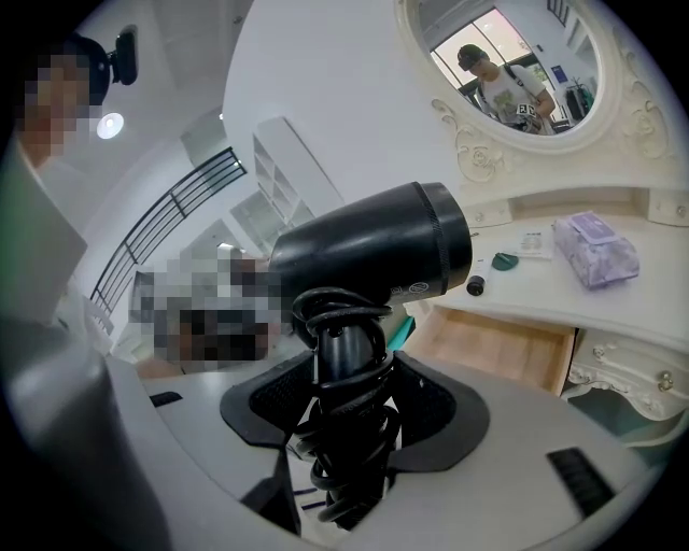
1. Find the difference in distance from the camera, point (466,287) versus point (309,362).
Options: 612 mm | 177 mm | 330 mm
177 mm
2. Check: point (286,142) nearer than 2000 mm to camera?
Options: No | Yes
Yes
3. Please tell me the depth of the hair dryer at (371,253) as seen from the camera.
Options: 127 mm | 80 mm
80 mm
